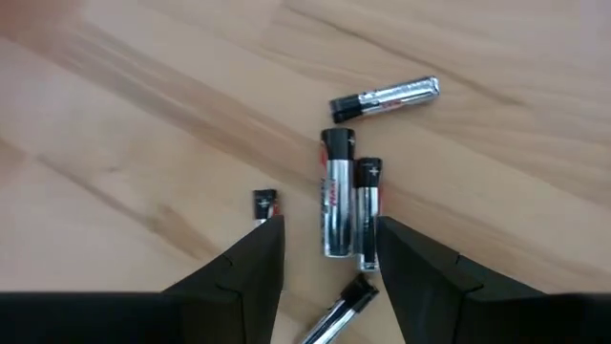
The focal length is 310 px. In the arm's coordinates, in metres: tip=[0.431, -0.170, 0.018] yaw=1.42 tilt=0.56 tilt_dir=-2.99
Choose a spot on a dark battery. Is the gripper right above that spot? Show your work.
Dark battery: at (368, 170)
Spot straight below the gripper: (338, 229)
Error right in the picture ~ 0.012 m
Error up in the picture ~ 0.023 m
Picture right, in the arm's axes = (cos(yaw), sin(yaw)) = (cos(1.42), sin(1.42)) = (0.150, 0.989)
Picture up, in the arm's axes = (-sin(yaw), cos(yaw)) = (-0.989, 0.150)
Move = error right * picture right + error up * picture up = 0.012 * (0.150, 0.989) + 0.023 * (-0.989, 0.150) = (-0.021, 0.015) m
New position = tip + move = (0.431, -0.170) + (-0.021, 0.015) = (0.410, -0.155) m
Distance to move = sqrt((-0.021)**2 + 0.015**2) = 0.026 m
Lined up (within 0.02 m)? 0.026 >= 0.02, so no
